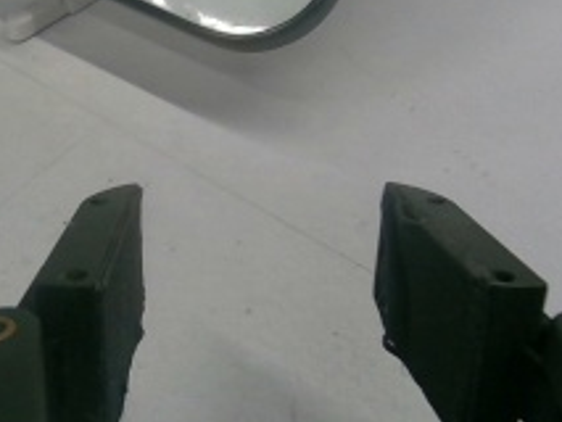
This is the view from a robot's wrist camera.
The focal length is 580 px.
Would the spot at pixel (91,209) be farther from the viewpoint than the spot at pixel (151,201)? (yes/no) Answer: No
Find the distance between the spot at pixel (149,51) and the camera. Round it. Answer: Approx. 0.22 m
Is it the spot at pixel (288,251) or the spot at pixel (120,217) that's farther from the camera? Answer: The spot at pixel (288,251)
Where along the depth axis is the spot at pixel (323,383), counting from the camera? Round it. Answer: Approx. 0.15 m
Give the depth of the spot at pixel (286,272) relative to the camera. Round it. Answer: Approx. 0.16 m
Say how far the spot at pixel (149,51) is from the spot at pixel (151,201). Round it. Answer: Approx. 0.08 m
